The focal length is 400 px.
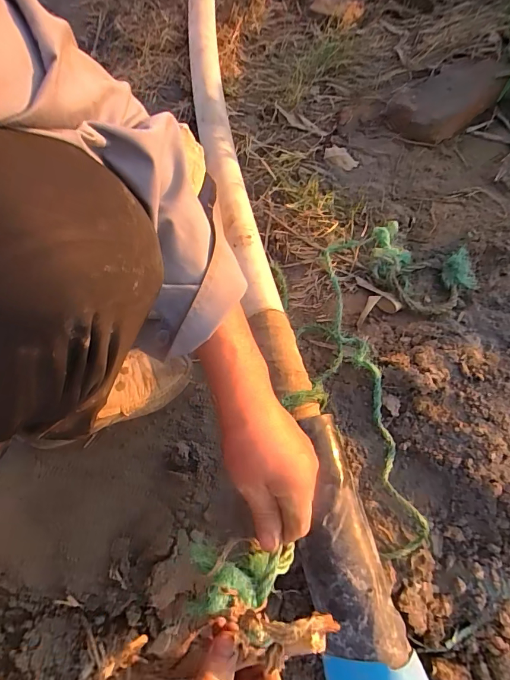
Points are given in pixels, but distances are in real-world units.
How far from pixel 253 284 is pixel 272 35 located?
2.282 feet

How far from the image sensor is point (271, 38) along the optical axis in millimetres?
908

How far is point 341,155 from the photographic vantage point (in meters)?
0.789

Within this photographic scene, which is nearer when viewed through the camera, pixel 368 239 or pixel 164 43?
pixel 368 239

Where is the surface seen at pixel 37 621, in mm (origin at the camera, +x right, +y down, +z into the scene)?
(-288, 373, 505)

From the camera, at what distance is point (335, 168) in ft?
2.528

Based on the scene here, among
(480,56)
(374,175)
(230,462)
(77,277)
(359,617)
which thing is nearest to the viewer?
(77,277)

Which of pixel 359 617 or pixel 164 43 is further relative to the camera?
pixel 164 43

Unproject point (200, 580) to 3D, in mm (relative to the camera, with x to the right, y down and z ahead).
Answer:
(-68, 300, 483)

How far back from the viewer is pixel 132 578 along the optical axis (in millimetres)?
481

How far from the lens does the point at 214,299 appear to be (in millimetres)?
300

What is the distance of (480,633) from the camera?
45.4 cm

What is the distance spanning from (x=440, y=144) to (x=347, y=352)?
0.495 metres

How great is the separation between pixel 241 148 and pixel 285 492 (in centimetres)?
68.5

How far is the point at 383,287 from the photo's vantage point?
2.064 ft

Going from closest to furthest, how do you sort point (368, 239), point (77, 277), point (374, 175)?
point (77, 277) < point (368, 239) < point (374, 175)

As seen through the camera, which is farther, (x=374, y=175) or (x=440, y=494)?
(x=374, y=175)

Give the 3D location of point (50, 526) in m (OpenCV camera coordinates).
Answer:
(-0.278, 0.254, 0.523)

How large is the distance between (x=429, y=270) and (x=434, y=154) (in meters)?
0.283

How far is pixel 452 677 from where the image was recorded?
0.435 m

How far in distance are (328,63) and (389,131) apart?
8.16 inches

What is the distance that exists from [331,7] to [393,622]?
1.129 metres

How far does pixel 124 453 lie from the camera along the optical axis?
0.542m
